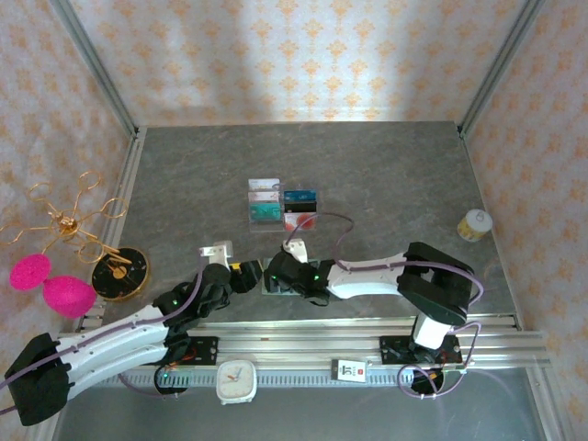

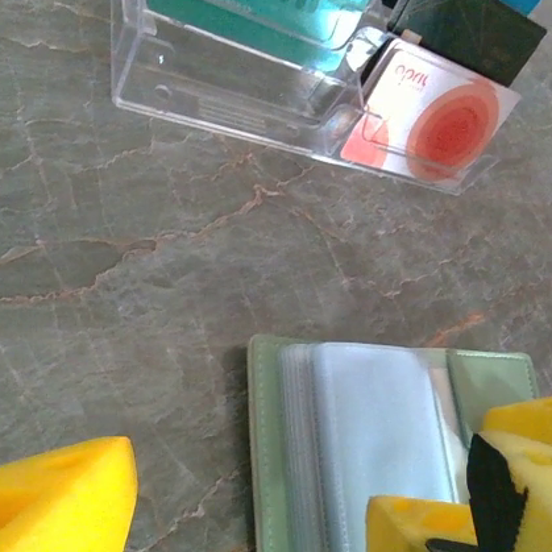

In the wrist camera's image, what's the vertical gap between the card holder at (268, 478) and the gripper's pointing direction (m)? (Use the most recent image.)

0.065 down

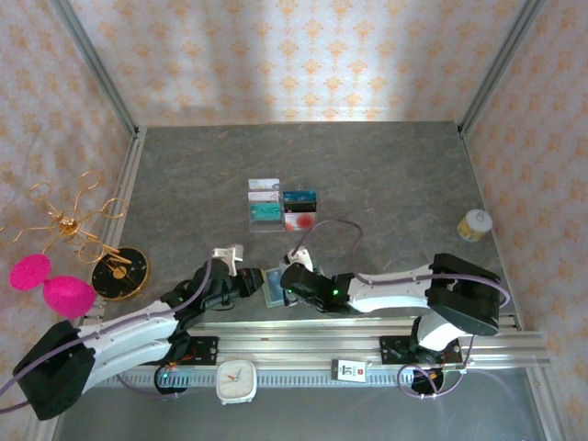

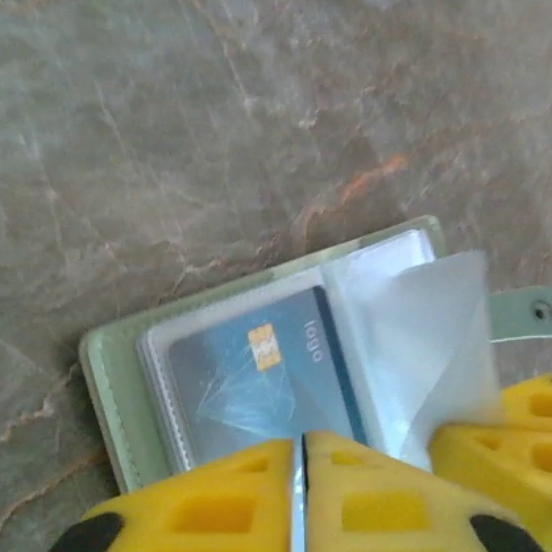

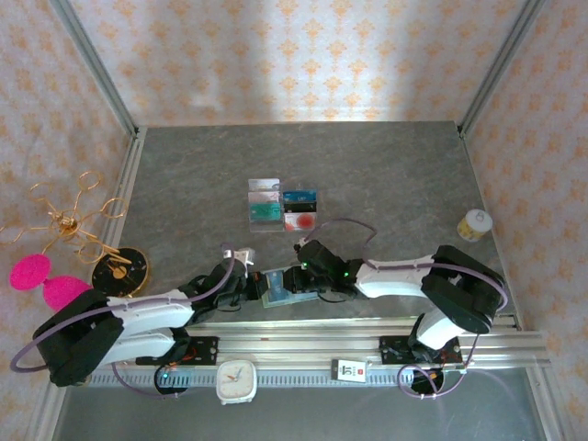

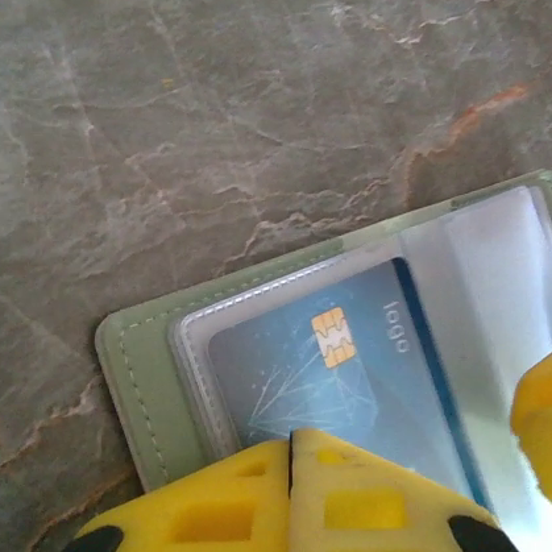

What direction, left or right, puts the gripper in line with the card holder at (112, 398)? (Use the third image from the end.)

left

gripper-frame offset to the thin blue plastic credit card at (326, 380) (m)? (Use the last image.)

0.005 to the right / 0.004 up / 0.018 forward

